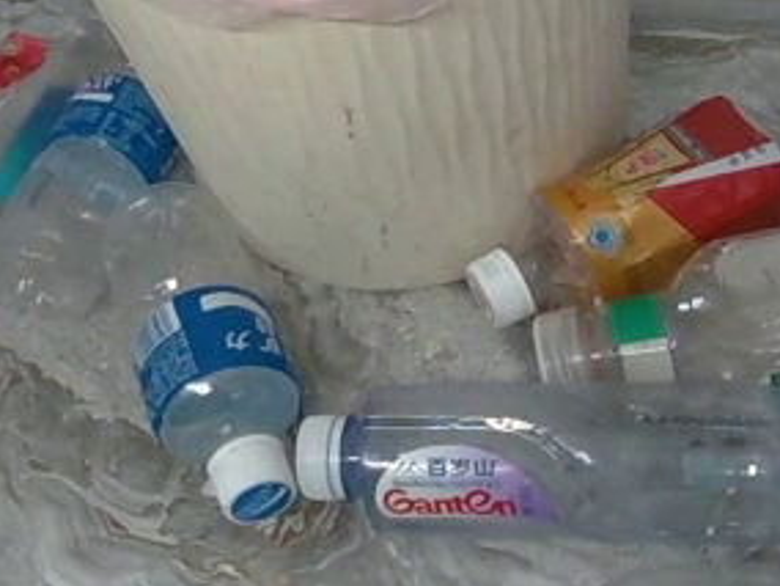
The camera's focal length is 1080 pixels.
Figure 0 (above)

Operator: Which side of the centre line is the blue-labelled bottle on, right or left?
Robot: left
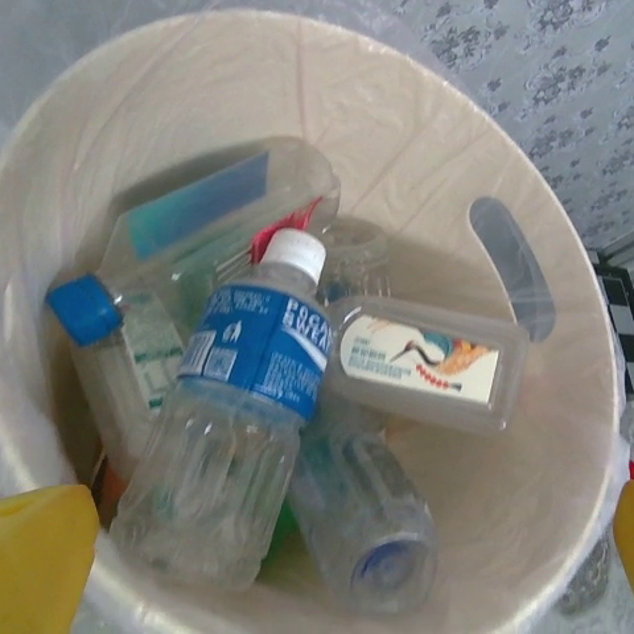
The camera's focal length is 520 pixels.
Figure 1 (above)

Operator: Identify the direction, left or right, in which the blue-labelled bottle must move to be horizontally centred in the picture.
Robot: right
